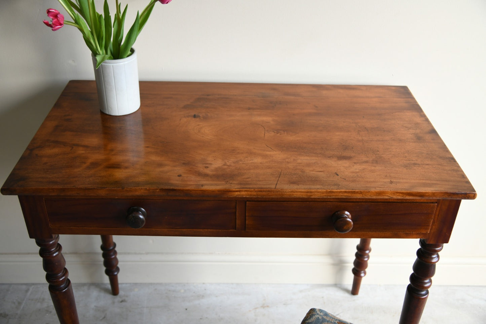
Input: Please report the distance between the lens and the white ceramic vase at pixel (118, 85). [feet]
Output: 5.9 feet
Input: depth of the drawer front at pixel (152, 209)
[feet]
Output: 5.4 feet
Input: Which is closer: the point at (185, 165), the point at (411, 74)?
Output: the point at (185, 165)
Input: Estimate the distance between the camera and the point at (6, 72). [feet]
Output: 6.6 feet
